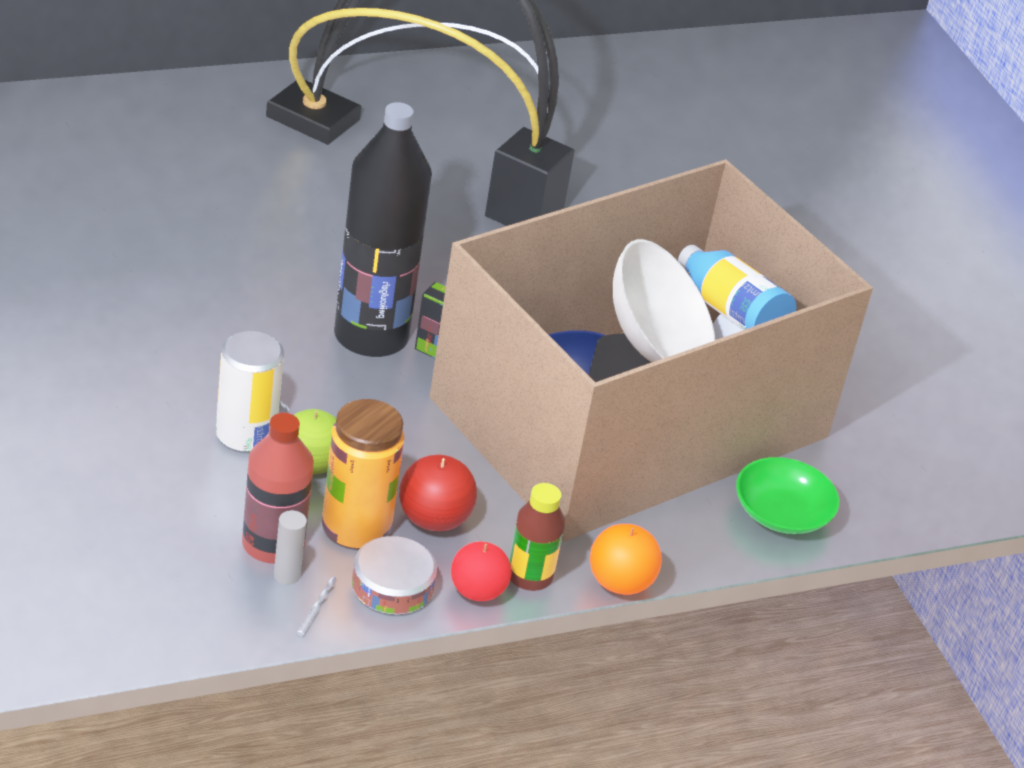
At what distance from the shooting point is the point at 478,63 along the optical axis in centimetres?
314.9

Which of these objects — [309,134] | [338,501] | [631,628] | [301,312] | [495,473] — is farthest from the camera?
[631,628]

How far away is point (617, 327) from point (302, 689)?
3.085 feet

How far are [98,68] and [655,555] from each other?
1092mm

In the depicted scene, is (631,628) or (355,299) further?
(631,628)

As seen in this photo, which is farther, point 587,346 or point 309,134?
point 309,134

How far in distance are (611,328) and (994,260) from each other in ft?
1.848

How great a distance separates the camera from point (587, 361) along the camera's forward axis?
2.616 meters

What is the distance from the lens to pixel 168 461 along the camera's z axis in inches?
97.33

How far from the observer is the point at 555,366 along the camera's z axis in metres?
2.367

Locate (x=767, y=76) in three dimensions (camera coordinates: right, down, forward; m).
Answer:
(0.357, -0.429, 3.224)

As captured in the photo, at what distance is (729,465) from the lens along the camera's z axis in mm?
2562

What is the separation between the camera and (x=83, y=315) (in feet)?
8.647

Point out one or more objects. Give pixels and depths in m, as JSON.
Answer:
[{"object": "can", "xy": [394, 575], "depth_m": 2.340}]

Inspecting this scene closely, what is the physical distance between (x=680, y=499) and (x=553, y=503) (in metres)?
0.249

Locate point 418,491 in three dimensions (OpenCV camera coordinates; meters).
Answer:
(-0.097, 0.112, 2.401)

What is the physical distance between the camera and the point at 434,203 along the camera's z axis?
2891 millimetres

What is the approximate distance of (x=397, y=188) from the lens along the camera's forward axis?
249.9cm
